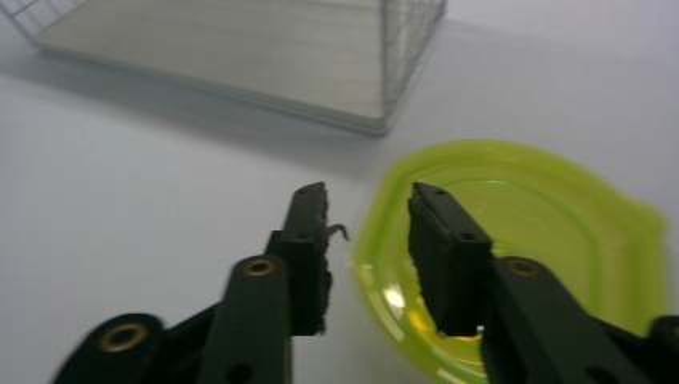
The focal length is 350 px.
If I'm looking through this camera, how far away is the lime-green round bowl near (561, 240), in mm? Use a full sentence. From where the picture was taken, the lime-green round bowl near (561, 240) is about 190 mm away.
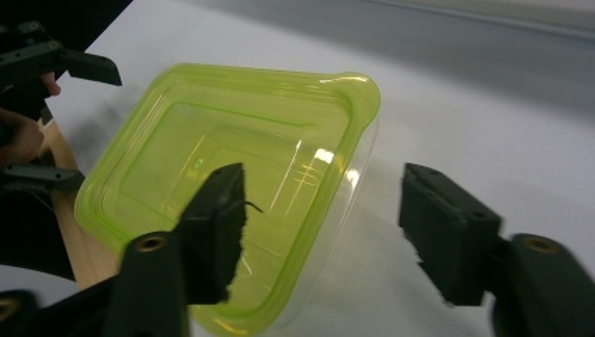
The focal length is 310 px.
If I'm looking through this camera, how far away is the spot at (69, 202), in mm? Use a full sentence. From where the picture was taken, the spot at (69, 202) is about 299 mm away.
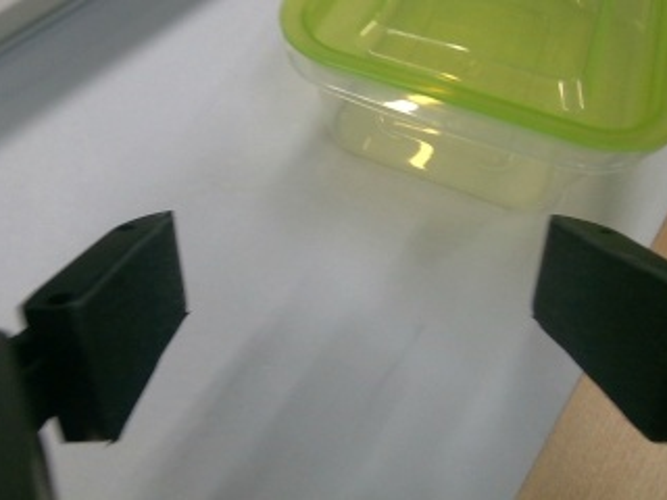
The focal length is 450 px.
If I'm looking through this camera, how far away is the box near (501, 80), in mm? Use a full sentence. From where the picture was taken, the box near (501, 80) is about 185 mm away.
